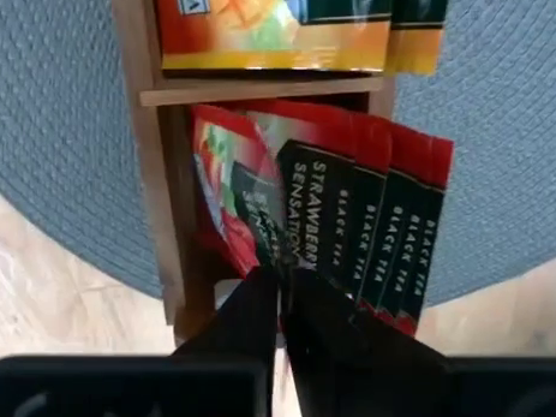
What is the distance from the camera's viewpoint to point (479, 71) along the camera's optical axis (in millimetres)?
174

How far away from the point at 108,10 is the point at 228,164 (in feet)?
0.265

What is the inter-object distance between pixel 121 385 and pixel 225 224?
0.287 feet

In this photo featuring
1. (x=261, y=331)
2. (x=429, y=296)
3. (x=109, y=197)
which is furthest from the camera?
(x=429, y=296)

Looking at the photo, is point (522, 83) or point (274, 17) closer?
point (274, 17)

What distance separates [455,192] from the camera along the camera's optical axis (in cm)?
20.0

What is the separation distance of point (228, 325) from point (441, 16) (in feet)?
0.272

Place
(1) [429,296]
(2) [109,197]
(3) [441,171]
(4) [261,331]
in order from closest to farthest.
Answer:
(4) [261,331]
(3) [441,171]
(2) [109,197]
(1) [429,296]

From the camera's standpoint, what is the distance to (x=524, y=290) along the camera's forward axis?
240 millimetres

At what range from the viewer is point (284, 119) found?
0.106 meters

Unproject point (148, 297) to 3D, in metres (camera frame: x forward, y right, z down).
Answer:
(0.195, -0.067, 0.046)

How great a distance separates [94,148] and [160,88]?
68 mm

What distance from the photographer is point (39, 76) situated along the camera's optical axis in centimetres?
14.1

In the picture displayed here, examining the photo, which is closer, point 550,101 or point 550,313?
point 550,101

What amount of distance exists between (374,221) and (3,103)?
146mm

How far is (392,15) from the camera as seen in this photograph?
0.094 metres

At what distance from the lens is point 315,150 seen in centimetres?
10.5

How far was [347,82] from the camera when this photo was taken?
0.106 metres

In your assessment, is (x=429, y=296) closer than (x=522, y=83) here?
No

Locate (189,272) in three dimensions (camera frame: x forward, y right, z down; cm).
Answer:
(13.9, -3.3, 2.3)

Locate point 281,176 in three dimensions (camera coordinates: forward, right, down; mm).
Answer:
(110, 1, -9)

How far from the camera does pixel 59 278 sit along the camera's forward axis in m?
0.181

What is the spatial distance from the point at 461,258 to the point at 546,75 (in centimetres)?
9.6
